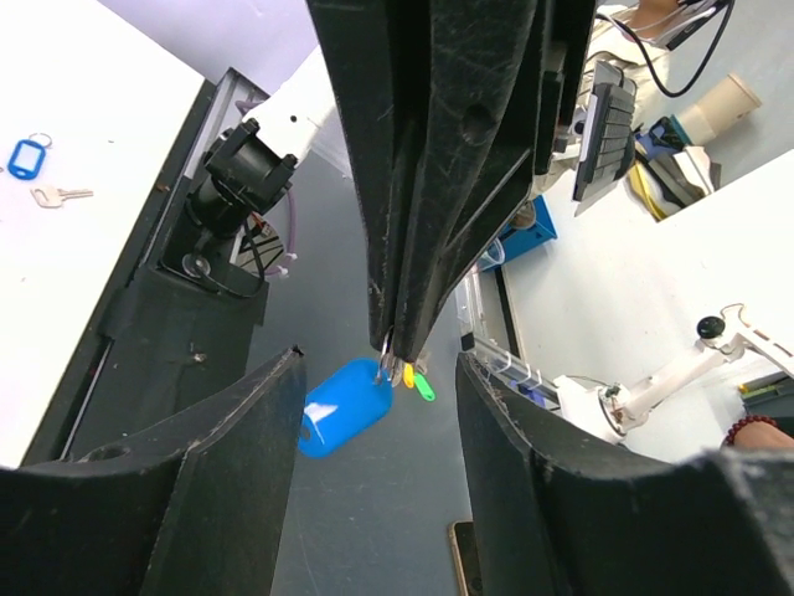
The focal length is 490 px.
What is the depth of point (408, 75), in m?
0.122
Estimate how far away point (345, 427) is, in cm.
16.6
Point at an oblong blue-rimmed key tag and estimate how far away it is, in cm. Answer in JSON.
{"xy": [29, 154], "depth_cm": 45.4}
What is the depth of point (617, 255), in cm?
247.3
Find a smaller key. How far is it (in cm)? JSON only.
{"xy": [51, 198], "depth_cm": 45.1}
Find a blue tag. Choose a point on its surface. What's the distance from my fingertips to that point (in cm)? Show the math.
Where the fingertips would meet: at (377, 360), depth ≈ 14.9 cm
Blue tag: at (349, 402), depth ≈ 16.4 cm
Forward = object depth − fingertip depth = 16.4 − 14.9 = 1.5 cm
Right of the fingertips ≈ -1.0 cm
Down from the fingertips ≈ 1.6 cm
Straight-line distance = √(forward² + right² + down²) = √(1.5² + (-1.0)² + 1.6²) = 2.4 cm
